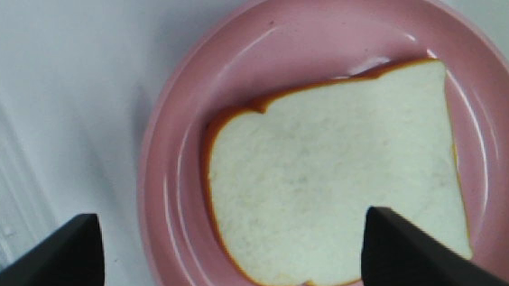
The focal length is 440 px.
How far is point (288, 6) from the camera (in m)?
0.220
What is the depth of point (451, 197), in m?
0.229
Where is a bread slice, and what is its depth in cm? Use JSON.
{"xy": [299, 162], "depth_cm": 21.6}
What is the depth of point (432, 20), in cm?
22.7
